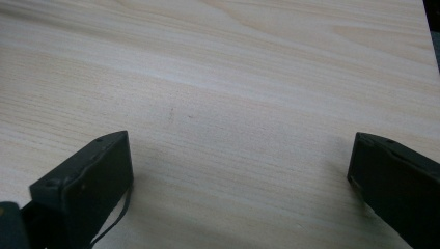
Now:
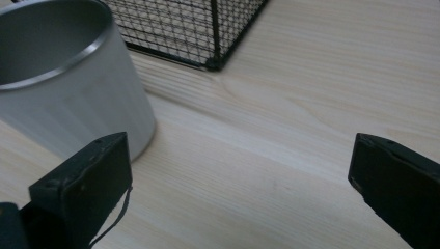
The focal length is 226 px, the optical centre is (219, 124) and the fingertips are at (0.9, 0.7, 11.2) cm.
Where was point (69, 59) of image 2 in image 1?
out of view
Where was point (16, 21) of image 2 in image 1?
out of view
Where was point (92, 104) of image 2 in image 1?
out of view
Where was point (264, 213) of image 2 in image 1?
[152, 156]
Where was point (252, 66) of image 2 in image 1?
out of view
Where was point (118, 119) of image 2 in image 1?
out of view
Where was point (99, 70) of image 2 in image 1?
out of view
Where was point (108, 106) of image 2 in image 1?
out of view
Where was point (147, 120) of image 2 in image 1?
out of view
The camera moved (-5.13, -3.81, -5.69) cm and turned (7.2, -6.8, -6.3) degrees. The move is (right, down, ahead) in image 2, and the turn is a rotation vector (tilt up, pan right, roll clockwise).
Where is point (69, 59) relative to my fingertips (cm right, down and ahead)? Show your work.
Match in image 1: out of view, so can't triangulate
Depth ≈ 16.4 cm
Right of the camera = (x − centre x) × depth ÷ focal length = (69 − 219) × 16.4 ÷ 226 = -10.9 cm
Down from the camera = (y − centre y) × depth ÷ focal length = (59 − 124) × 16.4 ÷ 226 = -4.7 cm
From the fingertips = (right, down, depth) − fingertips = (-10.9, -4.7, 16.4) − (0.9, 0.7, 11.2) = (-11.8, -5.4, 5.2) cm
Between the fingers? no
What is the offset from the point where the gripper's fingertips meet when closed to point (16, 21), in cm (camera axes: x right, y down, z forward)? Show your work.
Match in image 1: out of view, so can't triangulate
Depth ≈ 14.4 cm
Right of the camera = (x − centre x) × depth ÷ focal length = (16 − 219) × 14.4 ÷ 226 = -12.9 cm
Down from the camera = (y − centre y) × depth ÷ focal length = (21 − 124) × 14.4 ÷ 226 = -6.6 cm
From the fingertips = (right, down, depth) − fingertips = (-12.9, -6.6, 14.4) − (0.9, 0.7, 11.2) = (-13.8, -7.3, 3.2) cm
Between the fingers? no
